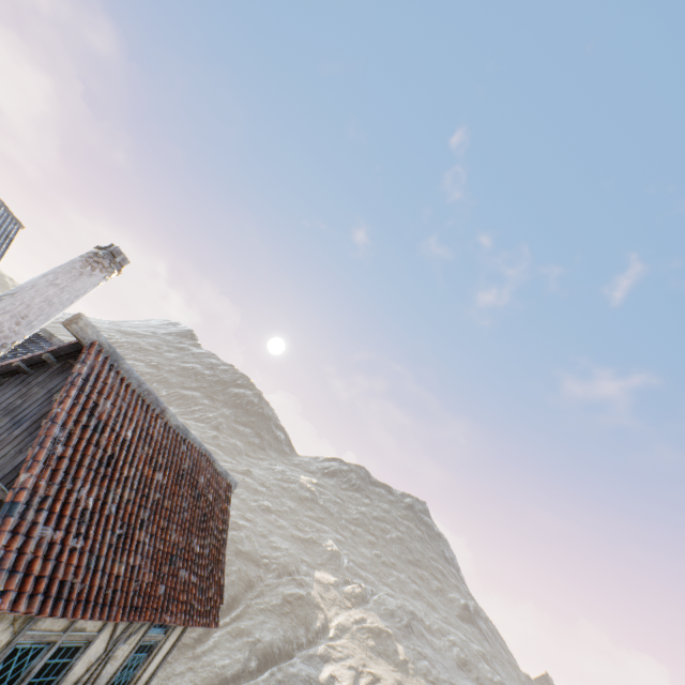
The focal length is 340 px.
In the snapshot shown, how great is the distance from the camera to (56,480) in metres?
4.95

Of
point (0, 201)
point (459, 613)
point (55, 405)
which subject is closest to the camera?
point (55, 405)

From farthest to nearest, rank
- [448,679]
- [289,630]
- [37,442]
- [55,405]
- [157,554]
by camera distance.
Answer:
[448,679]
[289,630]
[157,554]
[55,405]
[37,442]

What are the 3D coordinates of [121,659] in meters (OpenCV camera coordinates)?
(-4.40, 6.32, 6.82)

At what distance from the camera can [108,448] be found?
6.10 m

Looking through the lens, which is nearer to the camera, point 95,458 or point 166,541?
point 95,458

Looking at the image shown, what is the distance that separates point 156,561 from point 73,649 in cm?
161

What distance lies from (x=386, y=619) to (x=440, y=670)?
7.95 meters

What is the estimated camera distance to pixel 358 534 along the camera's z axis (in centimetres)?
7644

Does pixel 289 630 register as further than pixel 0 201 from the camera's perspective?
Yes

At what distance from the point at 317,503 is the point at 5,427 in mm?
80922

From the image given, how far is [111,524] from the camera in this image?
593cm

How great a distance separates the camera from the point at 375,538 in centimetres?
7938

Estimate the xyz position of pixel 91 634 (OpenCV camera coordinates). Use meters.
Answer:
(-4.25, 4.94, 5.80)

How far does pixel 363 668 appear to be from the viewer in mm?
33875

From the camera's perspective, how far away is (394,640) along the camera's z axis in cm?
4181

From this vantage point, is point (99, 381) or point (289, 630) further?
point (289, 630)

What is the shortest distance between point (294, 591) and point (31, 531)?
43.8 metres

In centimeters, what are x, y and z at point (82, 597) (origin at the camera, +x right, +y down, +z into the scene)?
(-377, 371, 498)

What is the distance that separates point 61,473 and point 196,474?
437cm

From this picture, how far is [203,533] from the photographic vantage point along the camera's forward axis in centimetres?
918

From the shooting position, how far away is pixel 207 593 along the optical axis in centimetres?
880

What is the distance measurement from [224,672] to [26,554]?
3059 cm
